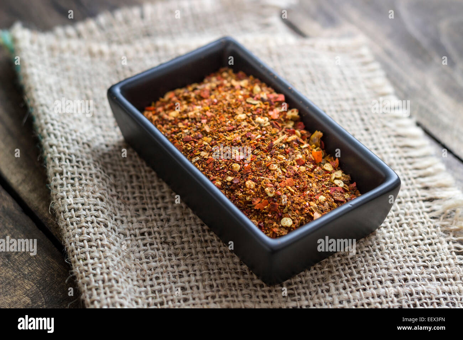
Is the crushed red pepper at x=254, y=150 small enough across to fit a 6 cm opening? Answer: Yes
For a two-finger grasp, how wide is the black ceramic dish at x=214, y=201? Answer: 5.4 cm
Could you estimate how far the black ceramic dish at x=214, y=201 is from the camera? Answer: 22.0 cm
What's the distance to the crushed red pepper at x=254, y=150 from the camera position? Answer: 23.6 cm
